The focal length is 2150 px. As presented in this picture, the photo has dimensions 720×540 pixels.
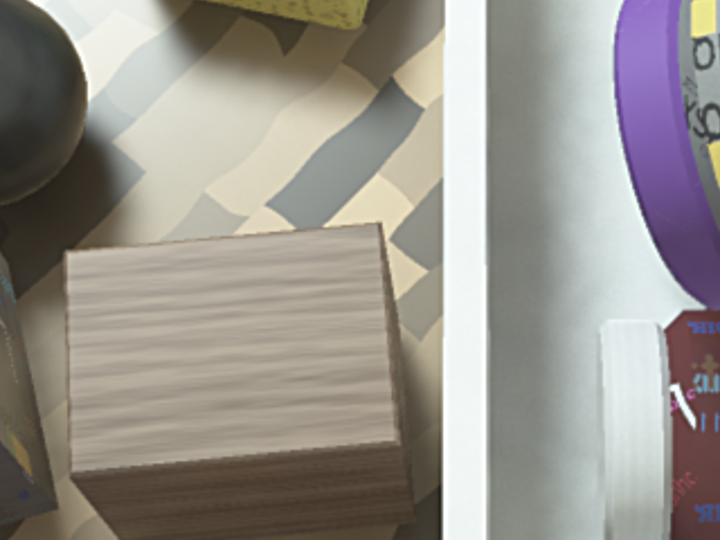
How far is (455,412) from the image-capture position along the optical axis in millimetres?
469

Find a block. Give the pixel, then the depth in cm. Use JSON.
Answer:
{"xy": [237, 385], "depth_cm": 47.3}

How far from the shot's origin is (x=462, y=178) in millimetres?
487

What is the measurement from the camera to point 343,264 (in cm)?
48.1

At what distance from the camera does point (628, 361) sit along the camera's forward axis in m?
0.487
